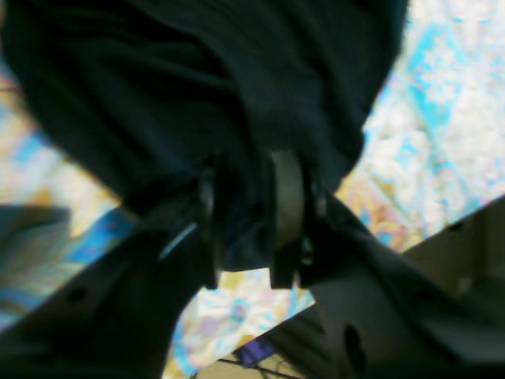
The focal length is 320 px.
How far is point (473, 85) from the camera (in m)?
0.34
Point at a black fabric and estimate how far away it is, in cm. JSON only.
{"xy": [179, 71], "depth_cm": 15.4}
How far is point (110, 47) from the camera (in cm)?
13.8
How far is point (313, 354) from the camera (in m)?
0.33
